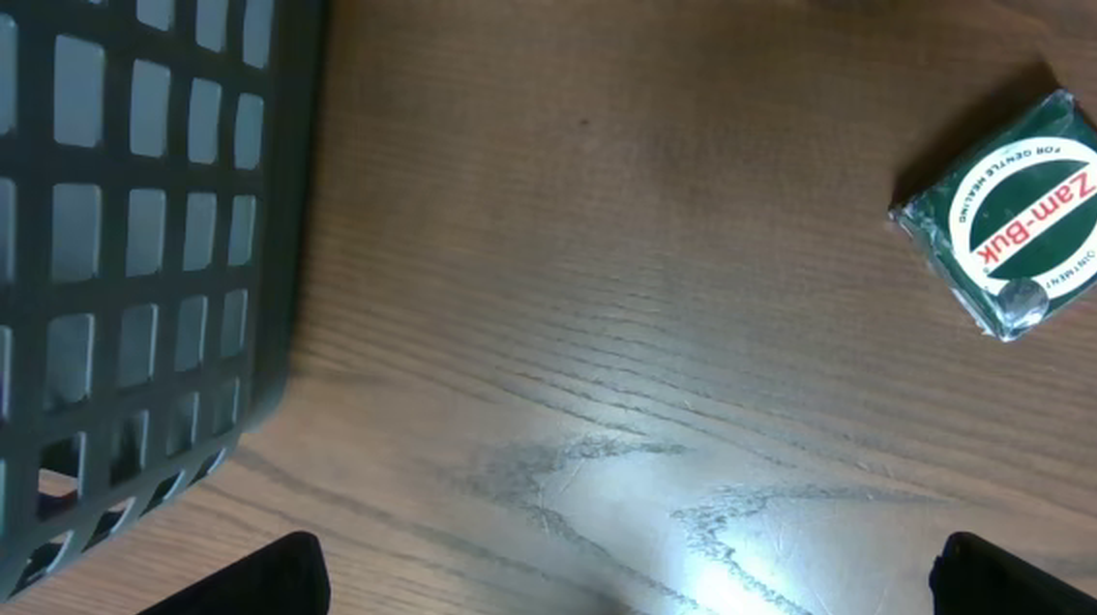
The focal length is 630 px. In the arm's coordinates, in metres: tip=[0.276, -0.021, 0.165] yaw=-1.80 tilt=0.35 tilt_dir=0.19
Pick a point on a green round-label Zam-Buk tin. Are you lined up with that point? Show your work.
Green round-label Zam-Buk tin: pixel (1037, 215)
Spot straight below the gripper: (681, 370)
Error right in the picture ~ 0.124 m
Error up in the picture ~ 0.065 m
Picture right, in the arm's axes = (cos(yaw), sin(yaw)) = (cos(-1.80), sin(-1.80)) = (-0.227, -0.974)
Picture up, in the arm's axes = (-sin(yaw), cos(yaw)) = (0.974, -0.227)
Move = error right * picture right + error up * picture up = 0.124 * (-0.227, -0.974) + 0.065 * (0.974, -0.227) = (0.035, -0.136) m
New position = tip + move = (0.276, -0.021) + (0.035, -0.136) = (0.311, -0.157) m
Distance to move = sqrt(0.035**2 + (-0.136)**2) = 0.140 m
Lined up (within 0.02 m)? 0.140 >= 0.02, so no
